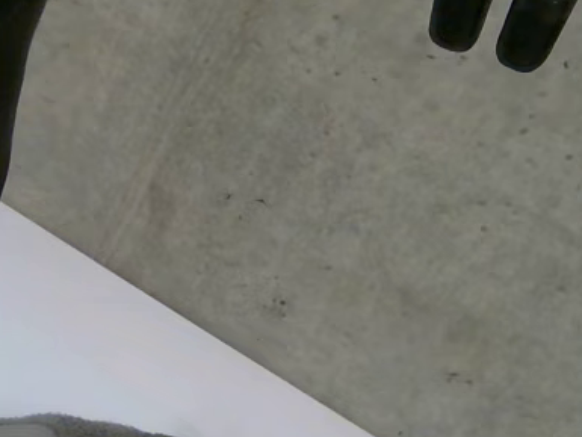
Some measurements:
measured depth of point x=348, y=195: 65.2 centimetres.
viewer distance to point x=413, y=241: 64.5 centimetres.
more remote of point x=505, y=89 and point x=37, y=83: Point x=37, y=83.
sensor-to-point x=472, y=378 distance: 65.3 centimetres.
camera depth of point x=120, y=64: 68.4 centimetres.
